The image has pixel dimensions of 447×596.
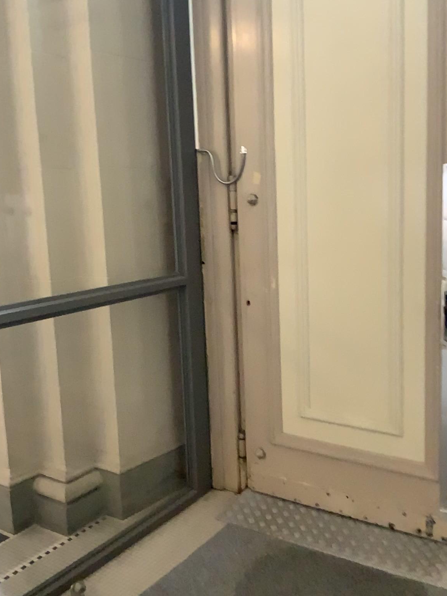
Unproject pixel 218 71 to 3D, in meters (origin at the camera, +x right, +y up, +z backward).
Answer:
(-0.02, 1.08, -2.93)

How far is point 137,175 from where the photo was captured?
303 centimetres

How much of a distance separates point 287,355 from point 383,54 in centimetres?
138

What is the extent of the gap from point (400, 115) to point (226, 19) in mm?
975

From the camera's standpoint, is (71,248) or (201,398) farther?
(201,398)

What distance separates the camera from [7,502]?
296 centimetres

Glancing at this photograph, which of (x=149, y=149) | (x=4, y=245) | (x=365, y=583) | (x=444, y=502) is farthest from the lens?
(x=149, y=149)

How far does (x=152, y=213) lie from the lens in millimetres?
3157

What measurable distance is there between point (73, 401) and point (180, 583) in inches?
39.5

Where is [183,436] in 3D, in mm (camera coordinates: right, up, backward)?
(-208, -723, -3244)

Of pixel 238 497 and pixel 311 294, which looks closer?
pixel 311 294

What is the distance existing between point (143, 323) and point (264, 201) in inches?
33.7

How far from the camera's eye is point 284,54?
2733 mm

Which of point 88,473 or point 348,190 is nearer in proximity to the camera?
point 348,190

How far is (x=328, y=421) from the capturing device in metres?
2.89

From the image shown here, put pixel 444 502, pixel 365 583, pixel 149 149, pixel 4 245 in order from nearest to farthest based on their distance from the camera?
pixel 365 583
pixel 444 502
pixel 4 245
pixel 149 149

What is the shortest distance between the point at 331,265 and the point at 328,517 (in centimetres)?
118

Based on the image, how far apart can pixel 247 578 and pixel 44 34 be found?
2.52 meters

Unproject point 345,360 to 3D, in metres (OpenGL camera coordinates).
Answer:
(0.55, -0.29, -2.80)

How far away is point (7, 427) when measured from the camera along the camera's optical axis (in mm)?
2978

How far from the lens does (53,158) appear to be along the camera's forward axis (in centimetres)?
290

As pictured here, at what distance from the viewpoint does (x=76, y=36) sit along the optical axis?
2.83 metres

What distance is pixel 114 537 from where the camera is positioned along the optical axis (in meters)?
2.85
